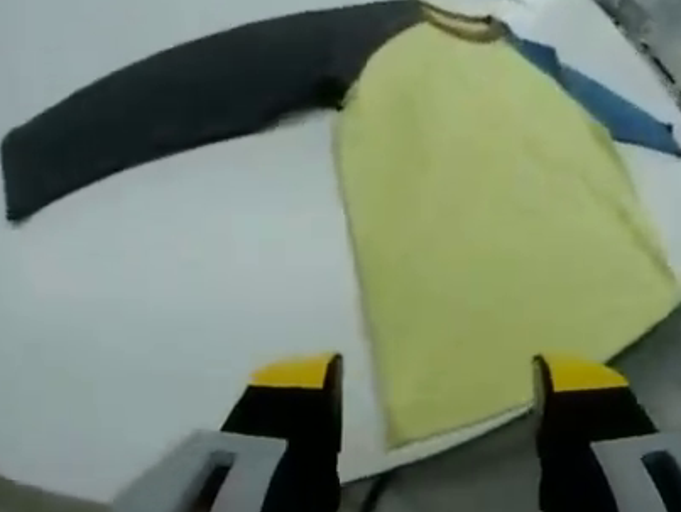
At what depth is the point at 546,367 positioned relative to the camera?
0.088m

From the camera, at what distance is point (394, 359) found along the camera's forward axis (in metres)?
0.204

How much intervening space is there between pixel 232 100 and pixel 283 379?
222mm

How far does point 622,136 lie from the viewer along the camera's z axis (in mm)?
365

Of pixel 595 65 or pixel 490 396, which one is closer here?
pixel 490 396

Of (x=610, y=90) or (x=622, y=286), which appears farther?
(x=610, y=90)

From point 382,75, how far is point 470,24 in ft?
0.650

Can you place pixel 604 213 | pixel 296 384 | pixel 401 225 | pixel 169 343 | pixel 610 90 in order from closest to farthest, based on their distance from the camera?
pixel 296 384 → pixel 169 343 → pixel 401 225 → pixel 604 213 → pixel 610 90

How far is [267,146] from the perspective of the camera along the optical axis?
0.794 ft

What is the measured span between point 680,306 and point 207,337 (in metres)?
0.473

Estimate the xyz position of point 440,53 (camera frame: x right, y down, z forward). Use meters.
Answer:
(0.097, -0.215, 0.325)

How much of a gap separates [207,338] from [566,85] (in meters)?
0.501

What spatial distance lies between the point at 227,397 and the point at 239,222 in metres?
0.104

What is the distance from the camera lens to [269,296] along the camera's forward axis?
20.6cm

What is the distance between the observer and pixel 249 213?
222mm

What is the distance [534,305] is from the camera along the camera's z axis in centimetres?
23.6

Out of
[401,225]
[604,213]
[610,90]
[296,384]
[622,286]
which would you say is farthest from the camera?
[610,90]

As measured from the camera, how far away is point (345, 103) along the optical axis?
264 mm

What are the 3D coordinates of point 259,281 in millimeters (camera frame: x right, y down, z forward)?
(-48, 16, 208)

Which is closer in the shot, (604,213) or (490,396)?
(490,396)

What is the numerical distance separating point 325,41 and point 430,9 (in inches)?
6.76

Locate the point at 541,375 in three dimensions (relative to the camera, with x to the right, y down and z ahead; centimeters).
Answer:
(5.4, 3.6, 8.6)

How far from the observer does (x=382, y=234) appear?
0.766ft
